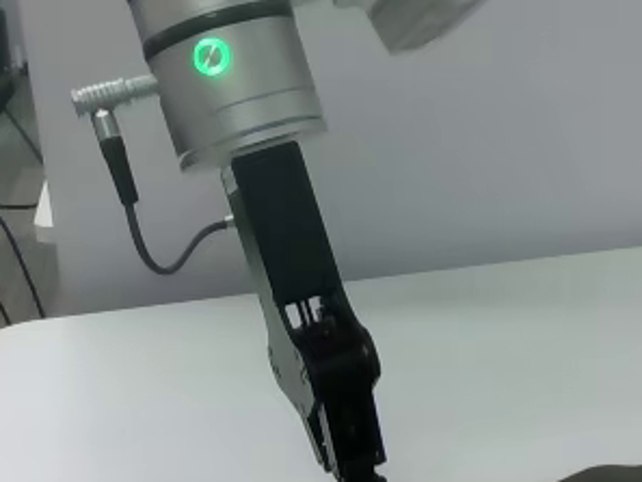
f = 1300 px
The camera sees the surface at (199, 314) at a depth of 76 cm.
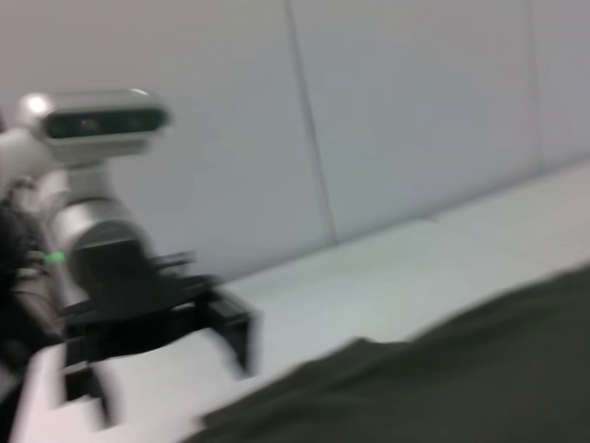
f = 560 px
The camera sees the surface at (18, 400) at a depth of 66 cm.
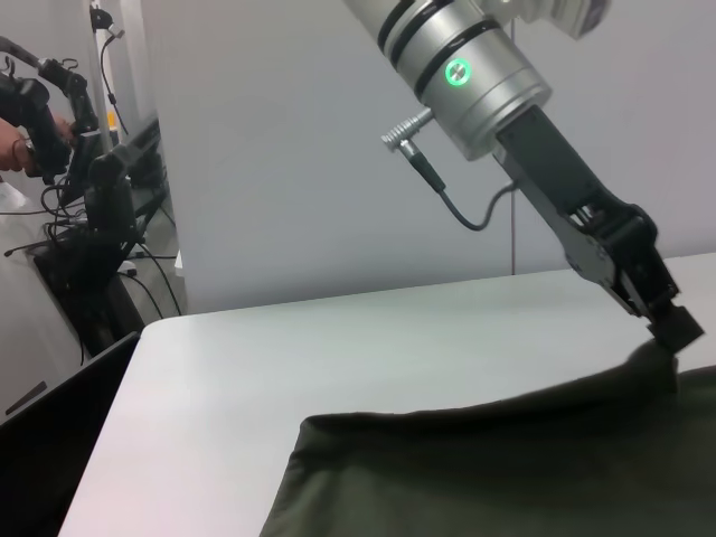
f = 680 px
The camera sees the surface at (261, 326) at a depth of 71 cm.
